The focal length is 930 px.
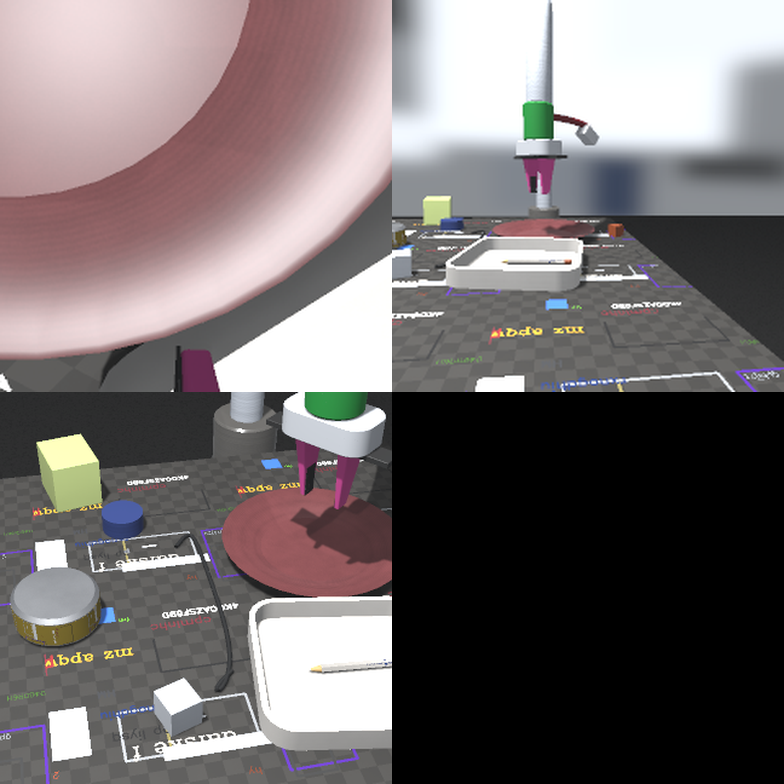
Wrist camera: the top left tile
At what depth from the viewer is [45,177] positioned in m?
0.229

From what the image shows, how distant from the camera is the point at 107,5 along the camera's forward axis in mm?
204

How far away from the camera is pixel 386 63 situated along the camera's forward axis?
20.5cm

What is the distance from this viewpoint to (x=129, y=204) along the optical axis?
0.760 ft

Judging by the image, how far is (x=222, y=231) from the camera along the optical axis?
0.231 meters

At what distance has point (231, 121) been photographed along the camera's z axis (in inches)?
8.67

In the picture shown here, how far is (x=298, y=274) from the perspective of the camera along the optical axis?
24.2 centimetres

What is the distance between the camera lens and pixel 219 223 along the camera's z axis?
0.756 feet

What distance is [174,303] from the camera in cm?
23.9
